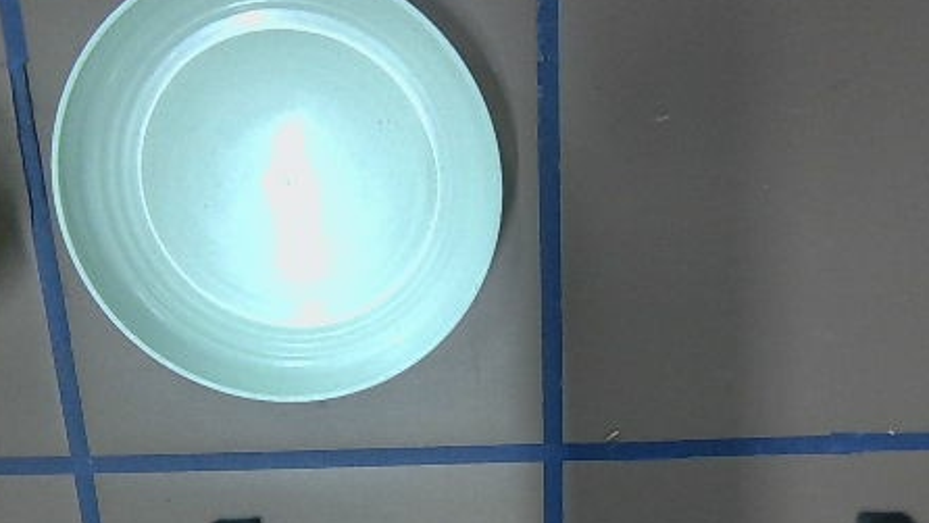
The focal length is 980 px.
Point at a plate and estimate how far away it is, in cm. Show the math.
Position in the image: (278, 182)
Edge pixels: (53, 177), (500, 177)
Span in the image = 500 - 53 = 447 px
Physical span ≈ 19.6 cm
Depth = focal length × physical span / span in the image = 980 × 19.6 / 447 = 43.0 cm
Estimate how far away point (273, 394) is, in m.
0.451
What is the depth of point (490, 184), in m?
0.427
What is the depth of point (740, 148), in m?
0.441
